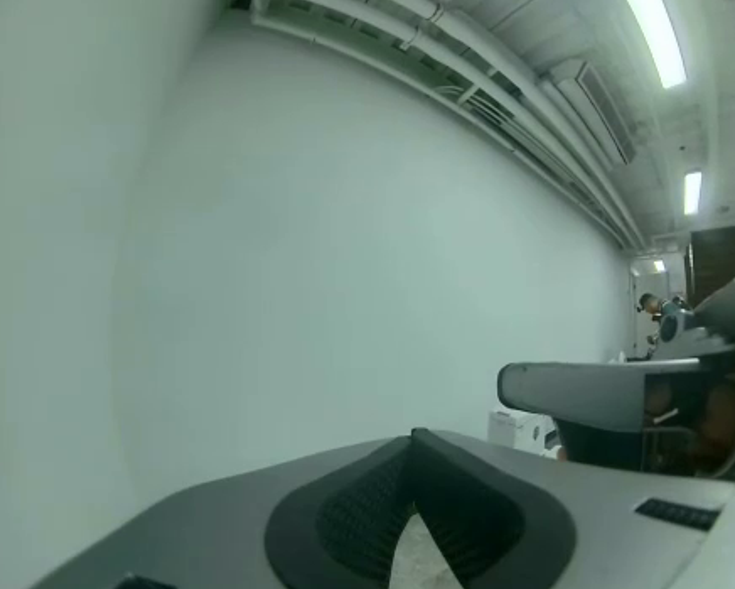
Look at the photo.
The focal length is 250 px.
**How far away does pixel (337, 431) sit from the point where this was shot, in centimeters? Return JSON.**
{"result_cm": 96.9}

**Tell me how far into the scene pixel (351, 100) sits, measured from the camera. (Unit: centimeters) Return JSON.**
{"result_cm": 116.0}

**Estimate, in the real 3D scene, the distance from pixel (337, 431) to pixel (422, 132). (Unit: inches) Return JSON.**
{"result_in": 63.1}

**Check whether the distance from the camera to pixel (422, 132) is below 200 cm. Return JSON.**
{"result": true}

